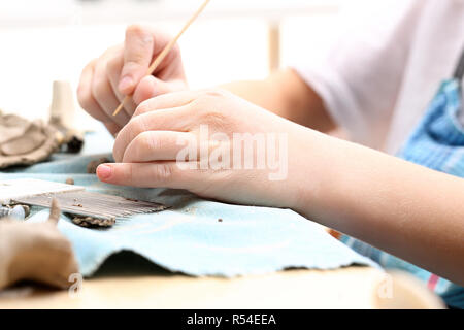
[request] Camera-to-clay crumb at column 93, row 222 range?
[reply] About 18.1 inches from the camera.
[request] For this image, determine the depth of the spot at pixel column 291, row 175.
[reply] 20.5 inches or so.
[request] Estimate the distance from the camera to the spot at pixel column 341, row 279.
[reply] 16.3 inches or so.
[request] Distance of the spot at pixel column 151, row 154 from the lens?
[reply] I'd estimate 20.1 inches.
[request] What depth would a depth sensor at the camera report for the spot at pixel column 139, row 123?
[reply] That's 20.7 inches.
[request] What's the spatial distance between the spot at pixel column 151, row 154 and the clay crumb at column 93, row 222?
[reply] Looks like 2.8 inches.
